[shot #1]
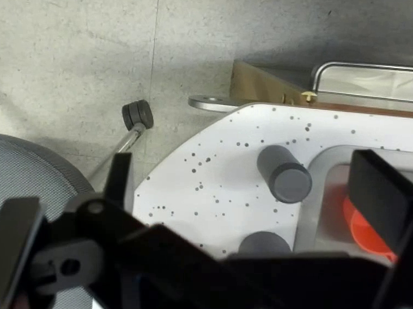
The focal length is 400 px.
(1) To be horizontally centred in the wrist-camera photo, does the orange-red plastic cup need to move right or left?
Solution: left
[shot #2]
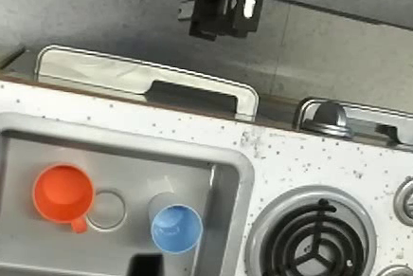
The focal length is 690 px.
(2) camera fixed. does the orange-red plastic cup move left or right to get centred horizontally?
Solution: right
